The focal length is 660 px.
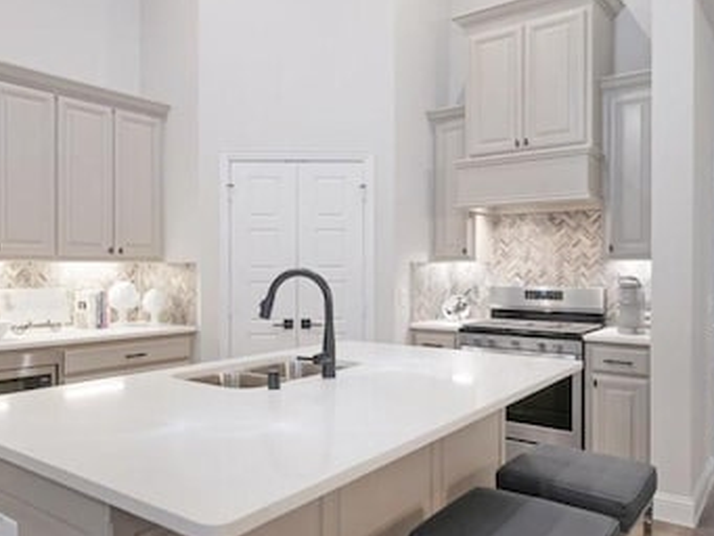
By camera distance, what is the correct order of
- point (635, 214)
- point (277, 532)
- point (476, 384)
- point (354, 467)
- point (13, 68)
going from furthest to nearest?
point (635, 214) → point (13, 68) → point (476, 384) → point (277, 532) → point (354, 467)

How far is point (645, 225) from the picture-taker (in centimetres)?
435

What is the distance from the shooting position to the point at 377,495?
6.76 feet

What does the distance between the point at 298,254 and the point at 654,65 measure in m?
2.32

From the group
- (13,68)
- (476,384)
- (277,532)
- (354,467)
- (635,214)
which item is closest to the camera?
(354,467)

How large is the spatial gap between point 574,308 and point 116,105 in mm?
3387

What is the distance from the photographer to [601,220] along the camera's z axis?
477 centimetres

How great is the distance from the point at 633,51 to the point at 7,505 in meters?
4.64

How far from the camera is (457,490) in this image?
97.7 inches

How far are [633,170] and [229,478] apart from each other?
3.85 meters

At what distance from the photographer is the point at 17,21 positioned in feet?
13.2

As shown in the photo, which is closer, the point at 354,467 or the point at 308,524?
the point at 354,467

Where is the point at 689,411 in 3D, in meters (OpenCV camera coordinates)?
(1.66, 0.73, 3.61)

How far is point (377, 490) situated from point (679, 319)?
88.0 inches

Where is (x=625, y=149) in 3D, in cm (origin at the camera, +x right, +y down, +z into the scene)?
(163, -74, 437)

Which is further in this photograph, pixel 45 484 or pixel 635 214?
pixel 635 214

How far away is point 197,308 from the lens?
14.6ft

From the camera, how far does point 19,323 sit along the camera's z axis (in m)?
3.76

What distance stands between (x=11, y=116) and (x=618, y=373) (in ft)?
12.5

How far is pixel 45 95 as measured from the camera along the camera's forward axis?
12.5 feet

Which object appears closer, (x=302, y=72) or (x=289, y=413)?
(x=289, y=413)

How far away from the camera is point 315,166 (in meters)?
4.57

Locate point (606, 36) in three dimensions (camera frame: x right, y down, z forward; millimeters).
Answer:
(1593, -1512, 4574)
